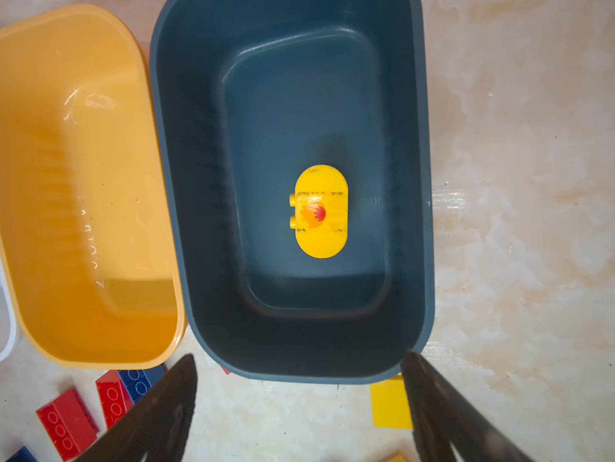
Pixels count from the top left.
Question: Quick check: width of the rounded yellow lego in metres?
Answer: 0.038

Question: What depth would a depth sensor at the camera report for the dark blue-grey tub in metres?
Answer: 0.211

